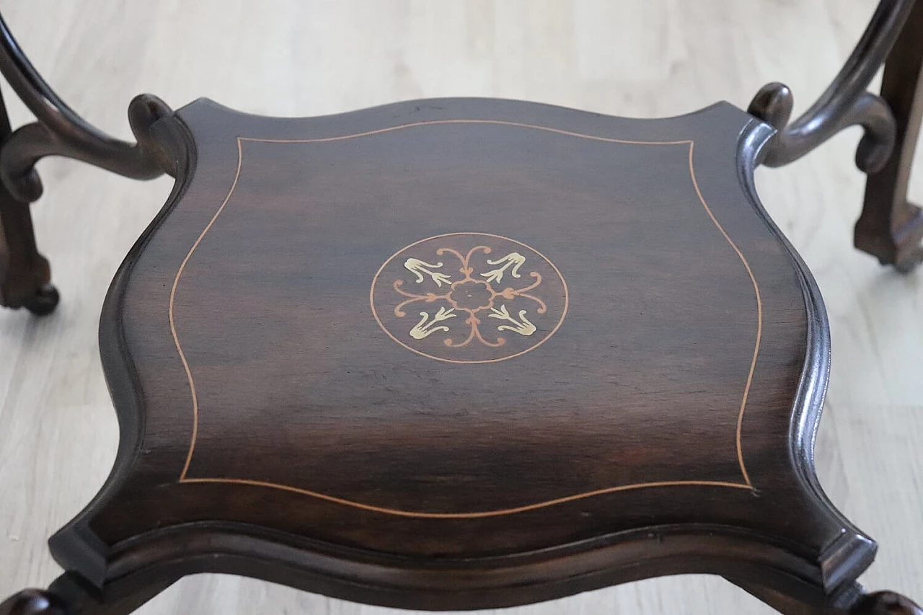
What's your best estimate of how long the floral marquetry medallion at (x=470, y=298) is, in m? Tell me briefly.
0.095 m.
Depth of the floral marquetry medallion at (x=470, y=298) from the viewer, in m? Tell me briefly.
Estimated at 0.780 m.
